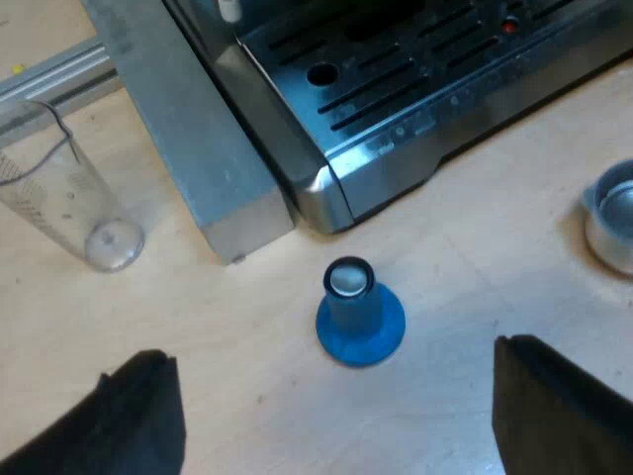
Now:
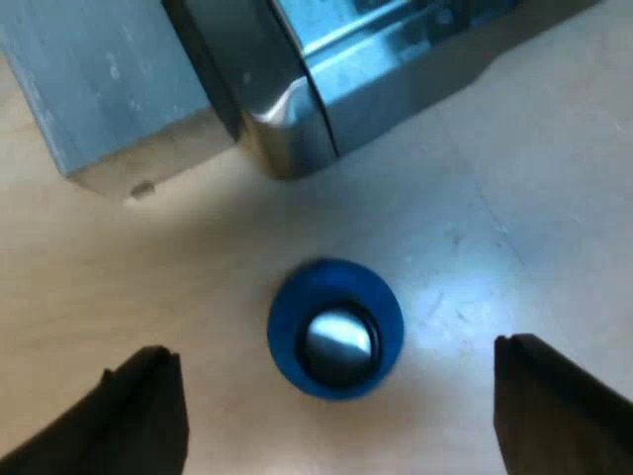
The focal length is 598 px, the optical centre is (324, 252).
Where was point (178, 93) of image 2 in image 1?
[261, 182]
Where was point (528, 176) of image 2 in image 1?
[478, 228]
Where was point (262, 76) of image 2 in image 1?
[304, 168]
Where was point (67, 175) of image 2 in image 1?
[201, 228]
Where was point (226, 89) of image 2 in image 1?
[286, 179]
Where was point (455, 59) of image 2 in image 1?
[412, 156]
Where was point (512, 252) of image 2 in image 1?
[474, 273]
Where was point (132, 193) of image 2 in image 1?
[233, 261]
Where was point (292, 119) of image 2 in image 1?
[322, 188]
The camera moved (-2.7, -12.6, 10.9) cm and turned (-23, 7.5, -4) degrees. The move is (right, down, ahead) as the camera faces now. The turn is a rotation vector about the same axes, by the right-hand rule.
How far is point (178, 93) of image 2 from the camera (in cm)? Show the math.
Match in image 1: (261, 182)
Lens distortion: small
With the camera's turn undone = (261, 182) rotated by (23, -7.5, 4) degrees = (179, -103)
Shift in y = -103 - 93 = -196 px
Pixels from centre = -103 - 252 = -355 px
Depth = (focal length · move down - pixels from centre · move ahead) / shift = (598 · (-12.6) - (-355) · 10.9) / (-196) = (-7534.8 - (-3869.5)) / (-196) = -3665.3 / (-196) = 18.7 cm
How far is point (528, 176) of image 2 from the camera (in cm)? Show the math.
Match in image 1: (478, 228)
Lens distortion: small
With the camera's turn undone = (478, 228) rotated by (23, -7.5, 4) degrees = (417, -17)
Shift in y = -17 - 176 = -193 px
Pixels from centre = -17 - 252 = -269 px
Depth = (focal length · move down - pixels from centre · move ahead) / shift = (598 · (-12.6) - (-269) · 10.9) / (-193) = (-7534.8 - (-2932.1)) / (-193) = -4602.7 / (-193) = 23.8 cm
